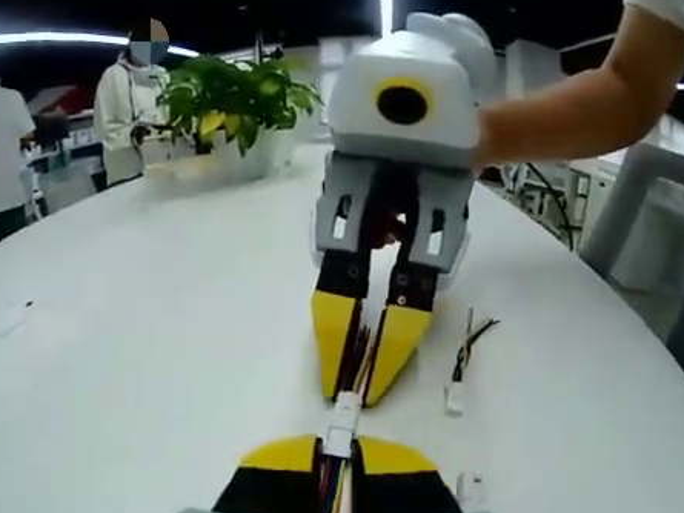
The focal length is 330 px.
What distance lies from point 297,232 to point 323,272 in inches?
8.81

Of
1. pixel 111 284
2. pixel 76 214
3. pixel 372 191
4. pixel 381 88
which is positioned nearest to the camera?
pixel 381 88

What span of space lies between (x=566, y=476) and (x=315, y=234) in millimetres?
167

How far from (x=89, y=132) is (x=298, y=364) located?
633.5 cm

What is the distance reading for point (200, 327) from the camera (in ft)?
0.65

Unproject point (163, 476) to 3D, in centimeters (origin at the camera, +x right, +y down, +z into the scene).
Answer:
(-7.6, 9.0, 9.7)

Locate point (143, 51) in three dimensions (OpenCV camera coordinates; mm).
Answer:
(-951, -1032, 1127)

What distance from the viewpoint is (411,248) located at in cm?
15.6

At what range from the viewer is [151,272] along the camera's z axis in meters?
0.28

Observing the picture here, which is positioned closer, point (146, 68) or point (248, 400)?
point (248, 400)

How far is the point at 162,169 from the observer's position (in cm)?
62.6

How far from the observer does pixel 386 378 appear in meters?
0.14

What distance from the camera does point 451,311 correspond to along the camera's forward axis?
0.712 ft

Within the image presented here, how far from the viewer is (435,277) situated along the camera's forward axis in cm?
15.0

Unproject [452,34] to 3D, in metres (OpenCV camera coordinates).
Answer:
(0.054, -0.113, 0.128)

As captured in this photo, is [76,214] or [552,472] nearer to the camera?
[552,472]

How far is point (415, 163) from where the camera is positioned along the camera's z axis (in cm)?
16.9

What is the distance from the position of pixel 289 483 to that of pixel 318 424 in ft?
0.21

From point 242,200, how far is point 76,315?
35.8cm

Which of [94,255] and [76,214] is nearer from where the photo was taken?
[94,255]

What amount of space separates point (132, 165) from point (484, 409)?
1508 mm

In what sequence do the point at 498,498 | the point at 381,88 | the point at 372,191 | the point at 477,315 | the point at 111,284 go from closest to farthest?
the point at 498,498 → the point at 381,88 → the point at 372,191 → the point at 477,315 → the point at 111,284

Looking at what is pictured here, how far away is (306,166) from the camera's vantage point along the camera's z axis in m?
0.89
